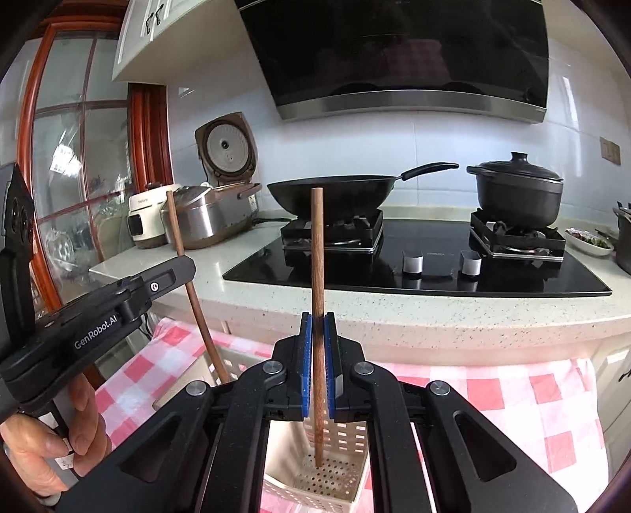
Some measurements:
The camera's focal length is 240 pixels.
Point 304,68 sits 55.3 cm from the camera.
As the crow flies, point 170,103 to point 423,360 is 148.5 cm.
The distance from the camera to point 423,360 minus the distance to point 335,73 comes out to -24.7 cm.
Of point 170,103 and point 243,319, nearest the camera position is point 243,319.
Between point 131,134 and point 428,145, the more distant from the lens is point 131,134.
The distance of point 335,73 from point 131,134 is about 107.8 cm.
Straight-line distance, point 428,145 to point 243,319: 74.1 cm.
